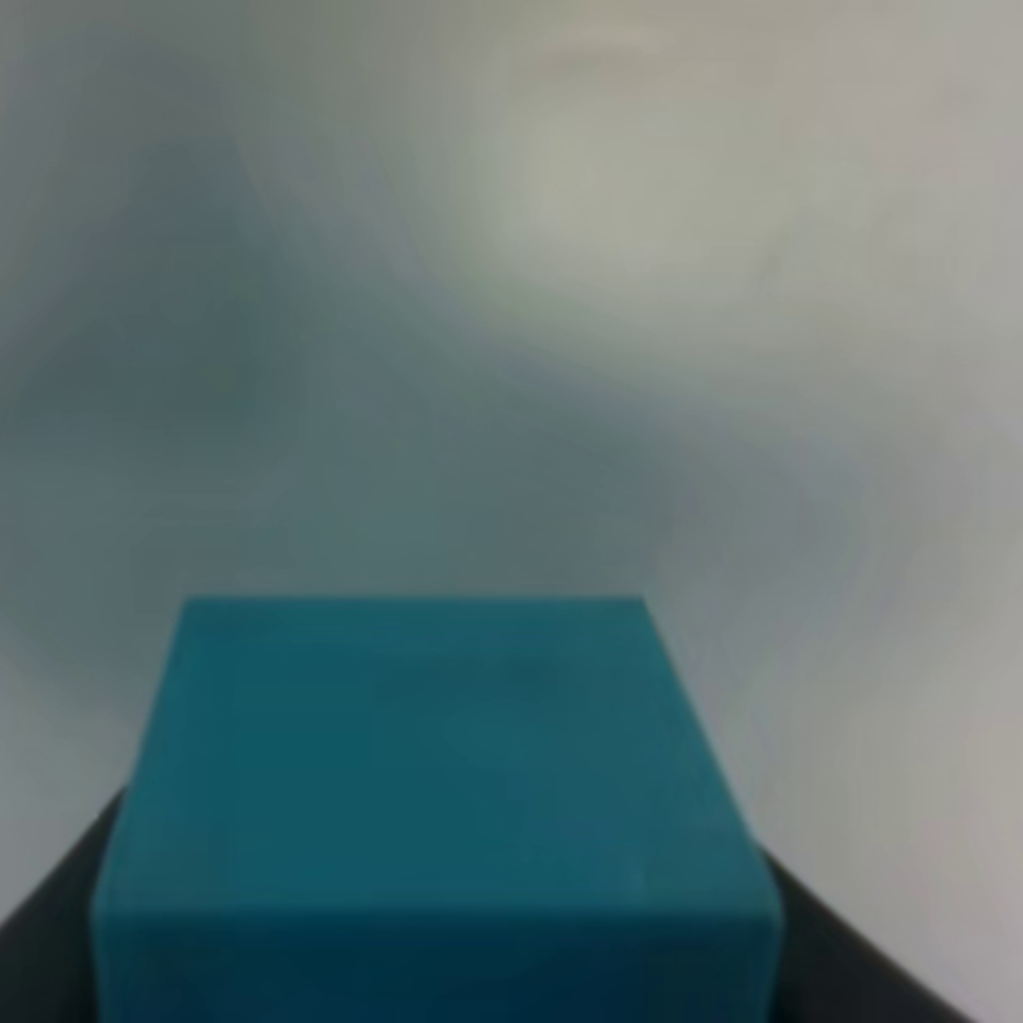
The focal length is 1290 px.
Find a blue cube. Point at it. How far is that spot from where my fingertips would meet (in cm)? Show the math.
Where the fingertips would meet: at (417, 834), depth ≈ 12.4 cm
Blue cube: at (406, 810), depth ≈ 9.3 cm
Forward = object depth - fingertip depth = 9.3 - 12.4 = -3.1 cm
Right of the fingertips ≈ -0.2 cm
Down from the fingertips ≈ -0.9 cm
Distance = √(forward² + right² + down²) = √((-3.1)² + (-0.2)² + (-0.9)²) = 3.2 cm
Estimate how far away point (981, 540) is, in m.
0.167
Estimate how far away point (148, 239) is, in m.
0.156
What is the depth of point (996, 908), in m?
0.184
